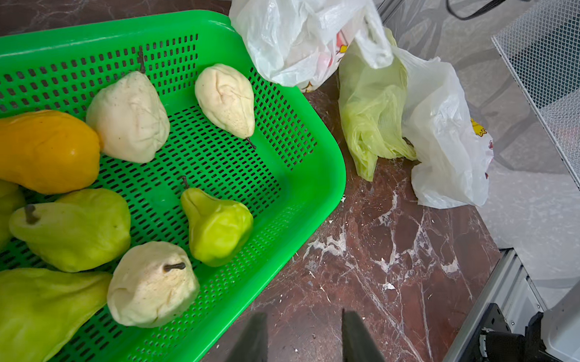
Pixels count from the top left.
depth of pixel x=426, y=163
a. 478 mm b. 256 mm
a. 478 mm
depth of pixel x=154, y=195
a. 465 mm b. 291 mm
b. 291 mm
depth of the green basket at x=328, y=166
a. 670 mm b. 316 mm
b. 316 mm
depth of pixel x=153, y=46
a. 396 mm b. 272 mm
b. 272 mm
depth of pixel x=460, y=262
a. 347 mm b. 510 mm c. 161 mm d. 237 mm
b. 510 mm
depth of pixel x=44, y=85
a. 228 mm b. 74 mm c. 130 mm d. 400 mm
a. 228 mm
